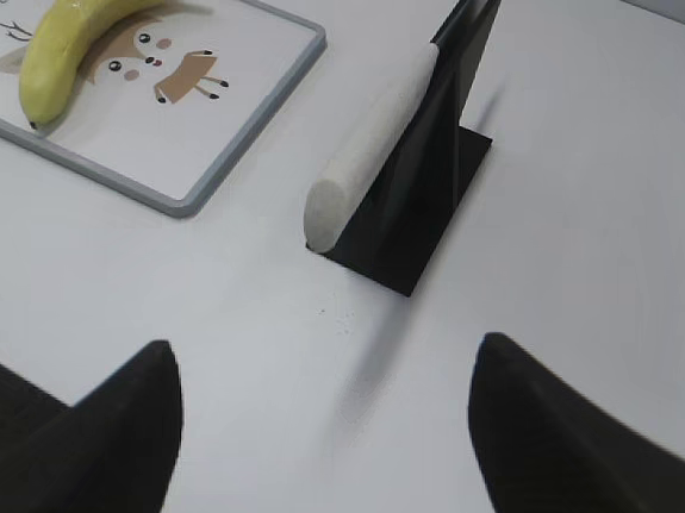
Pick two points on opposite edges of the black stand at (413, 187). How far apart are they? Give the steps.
Actual size ≈ 16.6 cm
Edges: (368, 276), (483, 52)
Size in pixels = √((483 − 368)² + (276 − 52)²) = 252 px
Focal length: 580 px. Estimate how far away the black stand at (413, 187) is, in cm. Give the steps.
Distance from the camera = focal length × actual size ÷ size in pixels = 580 × 16.6 ÷ 252 = 38.2 cm
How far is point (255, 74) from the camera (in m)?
0.463
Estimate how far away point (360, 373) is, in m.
0.353
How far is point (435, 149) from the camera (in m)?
0.367
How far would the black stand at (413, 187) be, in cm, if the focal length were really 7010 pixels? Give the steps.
Distance from the camera = focal length × actual size ÷ size in pixels = 7010 × 16.6 ÷ 252 = 461.8 cm
